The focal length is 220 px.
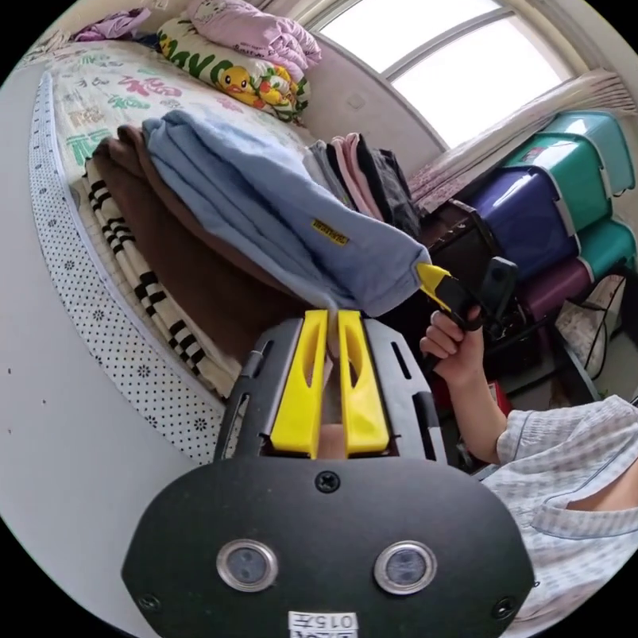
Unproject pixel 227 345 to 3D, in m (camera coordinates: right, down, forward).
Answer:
(-0.079, 0.023, 0.183)

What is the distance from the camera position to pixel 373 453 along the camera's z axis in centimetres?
6.1

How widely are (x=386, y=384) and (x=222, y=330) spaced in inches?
6.07

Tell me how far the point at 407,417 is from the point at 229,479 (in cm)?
5.7

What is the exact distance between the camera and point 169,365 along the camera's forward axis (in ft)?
0.495

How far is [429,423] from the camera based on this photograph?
0.065m

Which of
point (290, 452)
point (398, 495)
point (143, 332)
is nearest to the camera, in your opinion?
point (398, 495)

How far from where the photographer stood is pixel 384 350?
0.303 feet

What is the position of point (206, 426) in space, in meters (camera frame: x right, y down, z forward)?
(-0.088, 0.084, 0.151)

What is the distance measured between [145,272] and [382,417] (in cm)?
20.2

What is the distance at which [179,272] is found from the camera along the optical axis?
0.577ft

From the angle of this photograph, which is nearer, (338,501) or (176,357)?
(338,501)

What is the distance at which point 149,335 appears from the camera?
0.148m

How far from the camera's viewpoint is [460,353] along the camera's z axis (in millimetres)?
253

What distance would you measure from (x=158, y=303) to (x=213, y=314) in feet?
0.160

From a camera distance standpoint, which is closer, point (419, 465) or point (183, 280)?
point (419, 465)

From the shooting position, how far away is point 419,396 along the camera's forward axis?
73mm

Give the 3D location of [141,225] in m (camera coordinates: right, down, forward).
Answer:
(-0.169, -0.085, 0.160)

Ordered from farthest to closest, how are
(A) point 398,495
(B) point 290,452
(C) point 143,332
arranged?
(C) point 143,332 → (B) point 290,452 → (A) point 398,495

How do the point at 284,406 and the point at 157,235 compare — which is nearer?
the point at 284,406

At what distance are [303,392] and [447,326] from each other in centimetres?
22.5

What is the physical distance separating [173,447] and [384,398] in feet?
0.495

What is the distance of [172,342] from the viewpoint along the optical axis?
0.156 m
